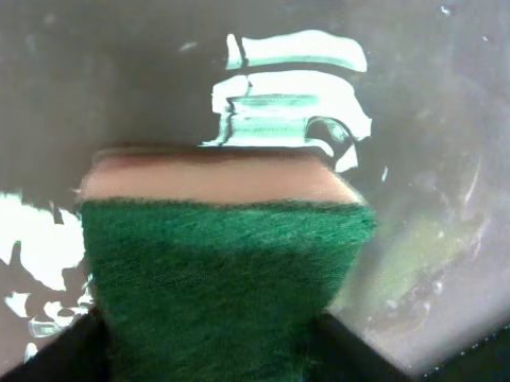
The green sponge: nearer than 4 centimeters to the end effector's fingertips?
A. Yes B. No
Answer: A
